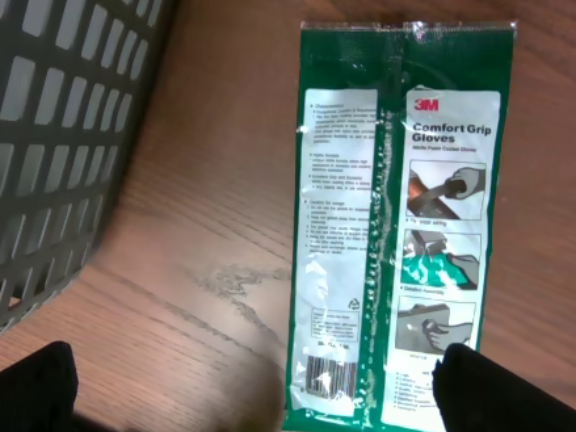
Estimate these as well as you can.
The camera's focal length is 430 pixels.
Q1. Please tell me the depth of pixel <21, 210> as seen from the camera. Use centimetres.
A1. 19.6 cm

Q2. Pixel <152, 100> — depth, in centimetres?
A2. 32.2 cm

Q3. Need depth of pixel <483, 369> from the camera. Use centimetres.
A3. 8.2 cm

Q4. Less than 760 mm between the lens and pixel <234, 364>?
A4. yes

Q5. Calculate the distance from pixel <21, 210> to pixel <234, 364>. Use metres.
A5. 0.207 m

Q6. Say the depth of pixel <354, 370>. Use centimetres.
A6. 31.4 cm

